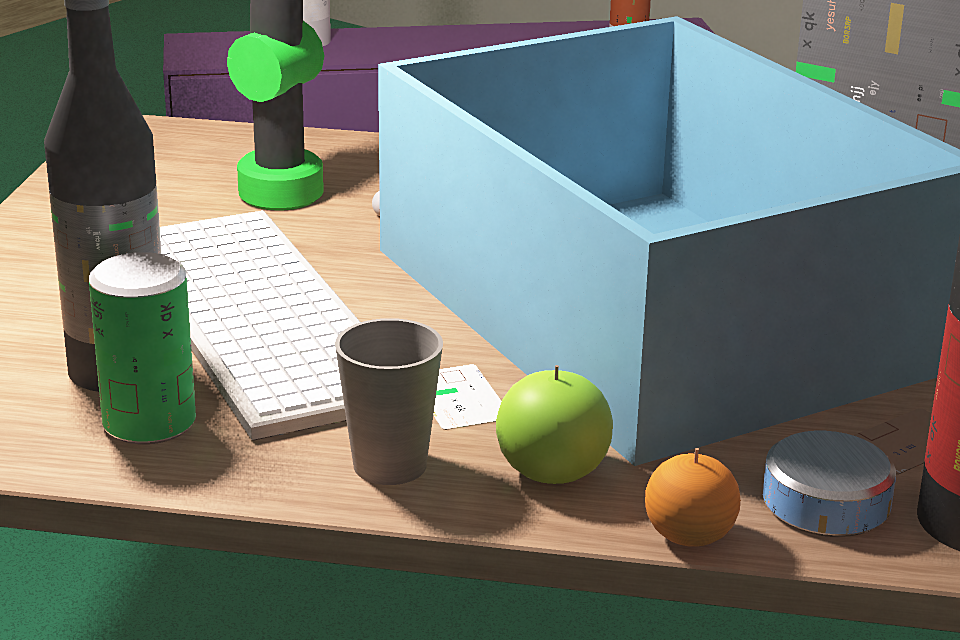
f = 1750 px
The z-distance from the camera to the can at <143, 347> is 1.2 m.
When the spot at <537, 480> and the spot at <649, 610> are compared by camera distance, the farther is the spot at <649, 610>.
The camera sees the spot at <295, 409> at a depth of 1.2 m.
